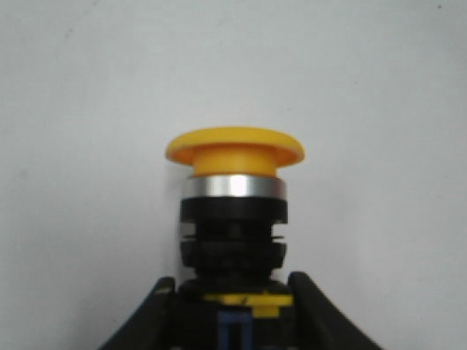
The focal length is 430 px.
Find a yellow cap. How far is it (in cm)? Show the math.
Position in the image: (228, 150)
Endpoints: (166, 150), (304, 152)
Span in pixels = √((304 − 166)² + (152 − 150)²) = 138 px
True span ≈ 3.6 cm
Depth = focal length × true span ÷ span in pixels = 430 × 3.6 ÷ 138 = 11.2 cm
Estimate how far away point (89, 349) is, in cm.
13.9
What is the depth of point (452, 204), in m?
0.163
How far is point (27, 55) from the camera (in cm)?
13.8
